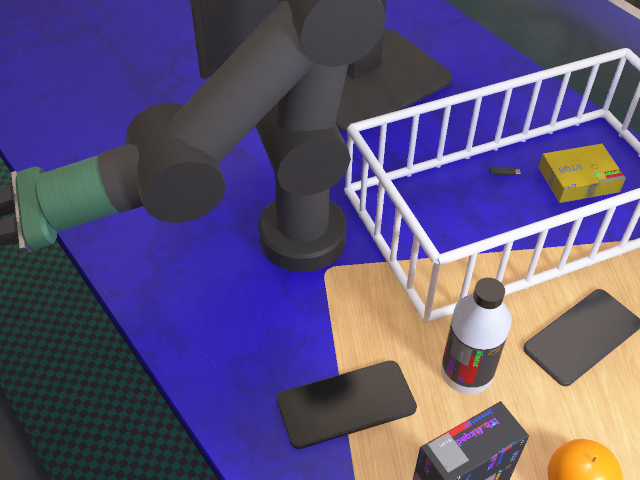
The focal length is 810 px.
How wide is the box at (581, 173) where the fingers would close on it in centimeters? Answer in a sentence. Side to side, the width of the box at (581, 173) is about 9.7 centimetres.
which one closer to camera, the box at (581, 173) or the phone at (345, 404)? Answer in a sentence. Comparing the box at (581, 173) and the phone at (345, 404), the smaller distance from the camera belongs to the phone.
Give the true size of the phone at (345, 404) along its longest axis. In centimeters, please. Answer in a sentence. The true length of the phone at (345, 404), not its pixel size, is 14.5 centimetres.
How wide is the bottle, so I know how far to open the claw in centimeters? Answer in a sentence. The estimated width of the bottle is 5.8 centimetres.
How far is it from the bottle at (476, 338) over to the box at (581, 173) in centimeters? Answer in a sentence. Taking depth into account, the bottle at (476, 338) and the box at (581, 173) are 38.2 centimetres apart.
